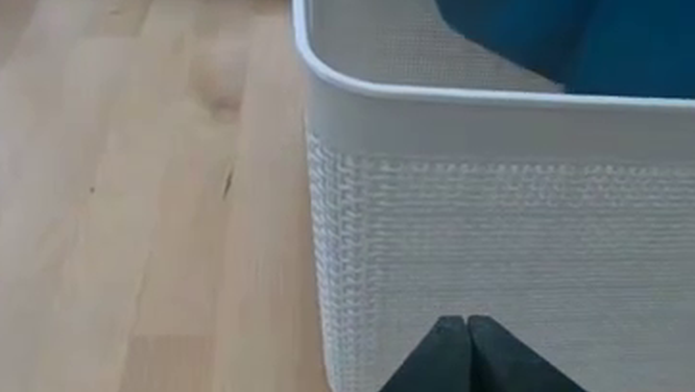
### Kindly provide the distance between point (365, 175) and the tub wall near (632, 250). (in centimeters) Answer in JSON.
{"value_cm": 10.8}

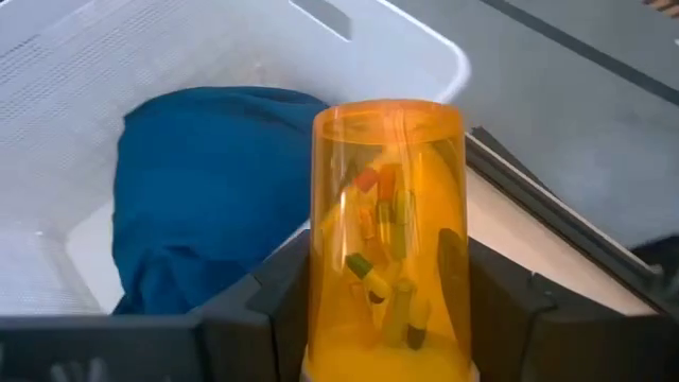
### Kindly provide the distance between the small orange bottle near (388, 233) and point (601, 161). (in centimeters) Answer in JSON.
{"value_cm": 43.4}

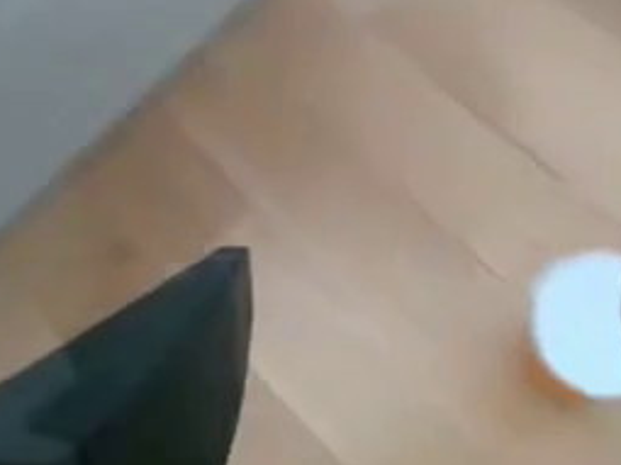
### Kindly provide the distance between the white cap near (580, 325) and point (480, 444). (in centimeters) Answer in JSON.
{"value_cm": 8.0}

